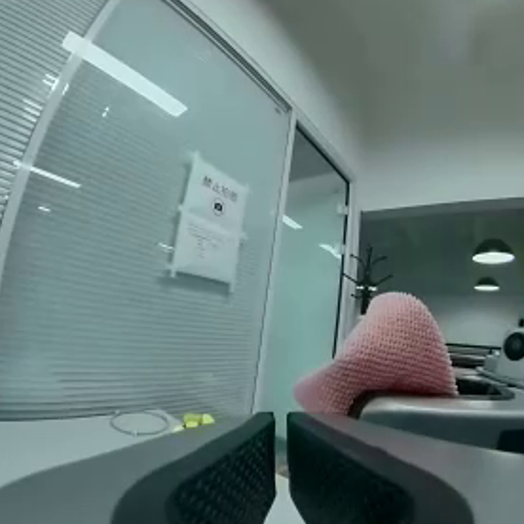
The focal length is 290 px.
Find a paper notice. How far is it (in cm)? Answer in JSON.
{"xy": [207, 230], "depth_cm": 108.6}
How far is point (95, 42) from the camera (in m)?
0.68
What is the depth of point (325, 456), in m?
0.08
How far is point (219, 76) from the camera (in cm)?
109.6
